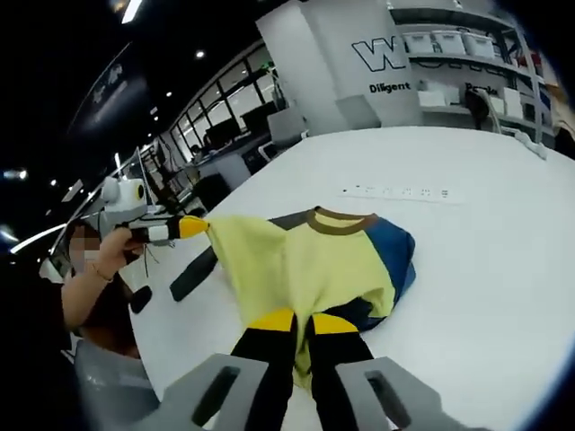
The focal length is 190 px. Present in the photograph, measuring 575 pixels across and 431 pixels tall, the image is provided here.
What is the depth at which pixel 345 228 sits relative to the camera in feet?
1.055

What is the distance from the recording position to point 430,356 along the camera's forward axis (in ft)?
0.411

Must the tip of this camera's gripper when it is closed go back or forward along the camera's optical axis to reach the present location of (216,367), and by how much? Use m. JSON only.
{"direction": "back", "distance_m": 0.077}

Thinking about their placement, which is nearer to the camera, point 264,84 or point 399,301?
point 399,301

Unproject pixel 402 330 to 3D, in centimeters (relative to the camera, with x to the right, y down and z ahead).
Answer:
(11.7, 11.9, 16.4)

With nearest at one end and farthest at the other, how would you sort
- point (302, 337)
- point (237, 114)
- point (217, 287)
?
point (302, 337) < point (217, 287) < point (237, 114)

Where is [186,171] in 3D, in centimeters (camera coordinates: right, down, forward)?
(-302.6, -142.9, 431.7)

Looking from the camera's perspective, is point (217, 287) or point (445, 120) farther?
point (445, 120)

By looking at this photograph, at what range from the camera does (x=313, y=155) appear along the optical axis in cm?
72.4

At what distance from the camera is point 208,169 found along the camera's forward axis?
2.386 metres

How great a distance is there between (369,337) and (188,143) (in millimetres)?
6583

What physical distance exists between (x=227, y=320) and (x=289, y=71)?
2.664 m

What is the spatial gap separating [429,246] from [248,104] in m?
4.055

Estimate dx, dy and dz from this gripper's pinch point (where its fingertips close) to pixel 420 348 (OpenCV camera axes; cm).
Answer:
(11.8, 7.7, 1.1)

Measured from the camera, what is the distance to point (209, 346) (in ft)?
0.742

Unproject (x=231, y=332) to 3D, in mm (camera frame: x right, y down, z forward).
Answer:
(-101, 162, 238)

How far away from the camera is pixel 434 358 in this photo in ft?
0.396

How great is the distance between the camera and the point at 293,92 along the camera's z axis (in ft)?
6.714

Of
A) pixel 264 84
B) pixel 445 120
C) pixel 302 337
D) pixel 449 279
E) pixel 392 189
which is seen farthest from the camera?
pixel 264 84

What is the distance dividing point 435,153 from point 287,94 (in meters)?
2.223

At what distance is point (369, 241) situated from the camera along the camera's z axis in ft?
0.888

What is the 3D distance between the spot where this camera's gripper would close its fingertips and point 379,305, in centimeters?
9.8

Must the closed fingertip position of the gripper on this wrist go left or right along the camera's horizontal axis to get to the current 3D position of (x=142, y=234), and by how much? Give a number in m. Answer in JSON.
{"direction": "left", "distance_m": 0.243}

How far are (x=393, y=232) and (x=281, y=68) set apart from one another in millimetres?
2642

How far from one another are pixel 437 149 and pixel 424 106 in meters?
1.344

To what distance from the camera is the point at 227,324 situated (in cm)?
25.2

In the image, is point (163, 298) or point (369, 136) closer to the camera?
point (163, 298)
